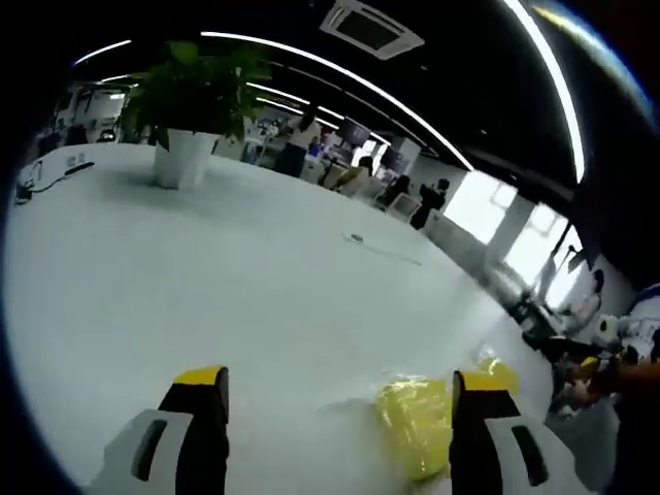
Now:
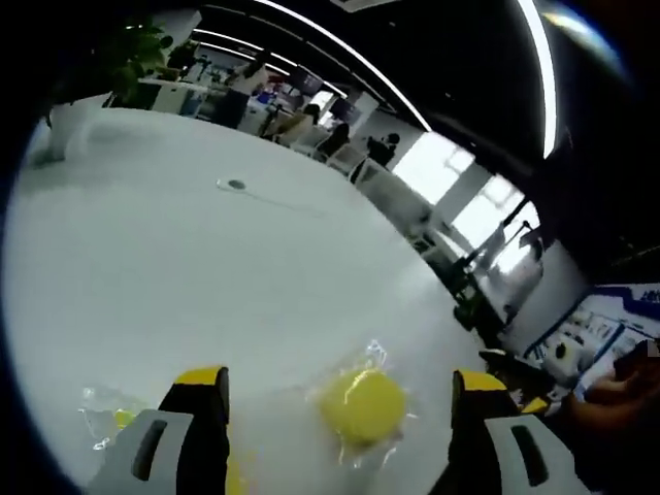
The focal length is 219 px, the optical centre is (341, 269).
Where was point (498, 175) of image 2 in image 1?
[541, 204]
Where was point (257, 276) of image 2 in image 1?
[408, 307]
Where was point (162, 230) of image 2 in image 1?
[332, 270]
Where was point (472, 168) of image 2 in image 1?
[516, 202]
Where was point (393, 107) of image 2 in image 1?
[435, 151]
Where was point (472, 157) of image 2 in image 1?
[515, 190]
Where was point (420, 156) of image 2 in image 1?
[467, 196]
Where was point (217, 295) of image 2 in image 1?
[393, 318]
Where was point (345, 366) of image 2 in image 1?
[472, 363]
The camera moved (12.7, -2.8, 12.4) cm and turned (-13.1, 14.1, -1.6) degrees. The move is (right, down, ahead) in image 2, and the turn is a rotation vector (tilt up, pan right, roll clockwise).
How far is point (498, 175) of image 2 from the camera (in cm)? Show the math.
Match in image 1: (541, 204)
Lens distortion: too large to triangulate
Estimated depth ~ 350.6 cm
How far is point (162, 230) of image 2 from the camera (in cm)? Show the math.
Match in image 1: (332, 270)
Lens distortion: too large to triangulate
Estimated depth ~ 20.3 cm
